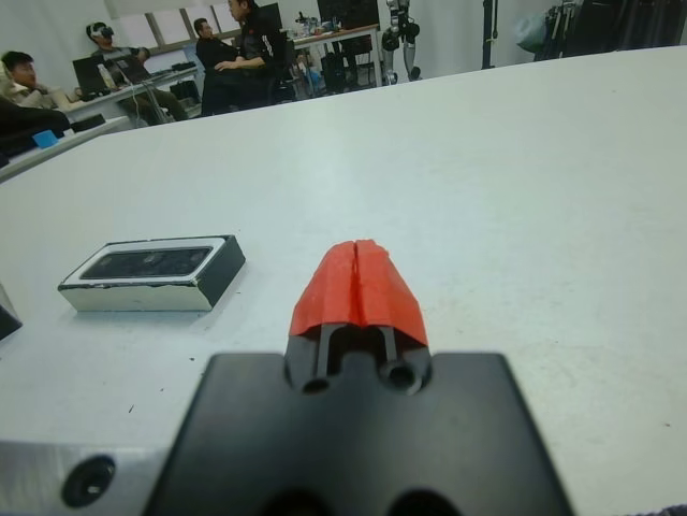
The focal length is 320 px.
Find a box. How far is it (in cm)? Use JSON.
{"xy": [156, 282], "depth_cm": 17.9}
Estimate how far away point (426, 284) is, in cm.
16.8
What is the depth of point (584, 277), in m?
0.153
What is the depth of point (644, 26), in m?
1.200
